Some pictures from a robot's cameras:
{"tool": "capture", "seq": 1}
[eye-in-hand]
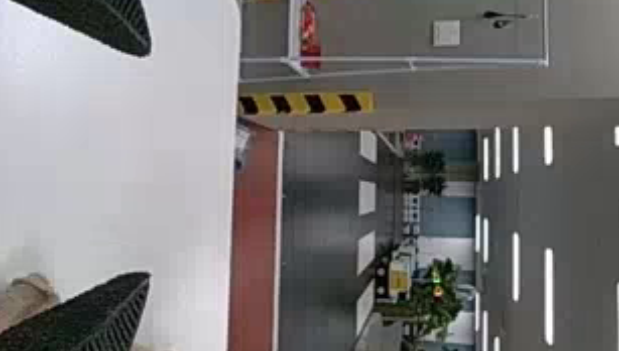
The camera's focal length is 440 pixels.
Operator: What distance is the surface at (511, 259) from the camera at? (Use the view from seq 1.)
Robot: It's roughly 8.85 m from the lens.
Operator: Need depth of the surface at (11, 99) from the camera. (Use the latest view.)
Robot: It's about 0.33 m away.
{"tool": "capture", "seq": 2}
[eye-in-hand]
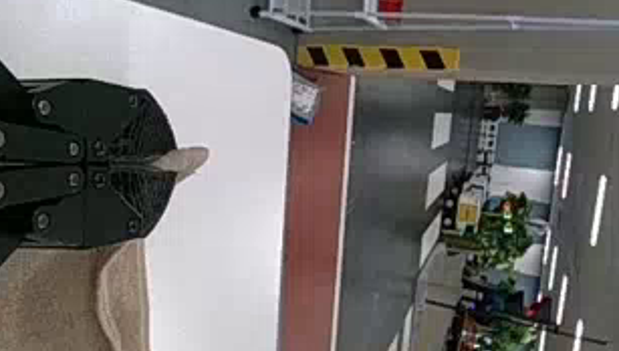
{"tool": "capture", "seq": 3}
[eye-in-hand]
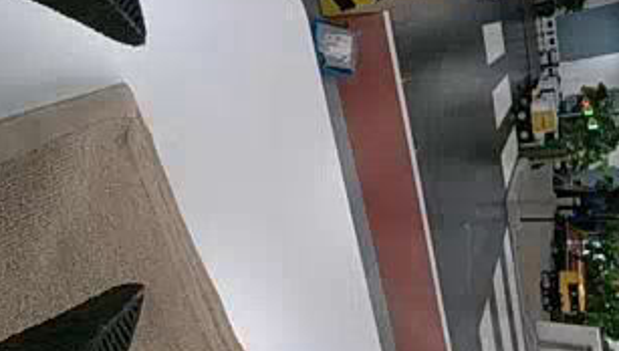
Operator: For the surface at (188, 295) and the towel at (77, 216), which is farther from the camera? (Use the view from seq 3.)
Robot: The farther one is the surface at (188, 295).
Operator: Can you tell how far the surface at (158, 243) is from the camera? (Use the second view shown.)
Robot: Estimated at 0.34 m.
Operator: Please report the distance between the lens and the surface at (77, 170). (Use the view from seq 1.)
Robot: About 0.39 m.
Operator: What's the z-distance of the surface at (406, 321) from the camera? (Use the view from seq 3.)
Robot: The camera is 2.81 m from the surface at (406, 321).
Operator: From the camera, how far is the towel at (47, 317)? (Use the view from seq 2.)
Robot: I'd say 0.26 m.
